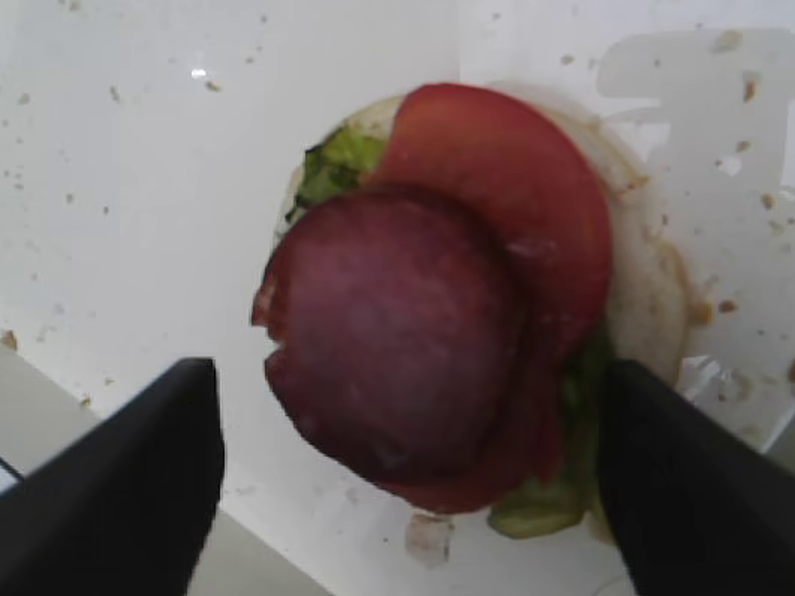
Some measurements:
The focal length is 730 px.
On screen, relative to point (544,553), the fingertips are higher.
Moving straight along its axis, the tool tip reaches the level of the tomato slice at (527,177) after 2.4 centimeters.
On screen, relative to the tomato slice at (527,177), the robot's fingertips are lower.
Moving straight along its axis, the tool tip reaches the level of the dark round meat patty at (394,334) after 1.5 centimeters.
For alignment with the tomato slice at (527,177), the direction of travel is right.
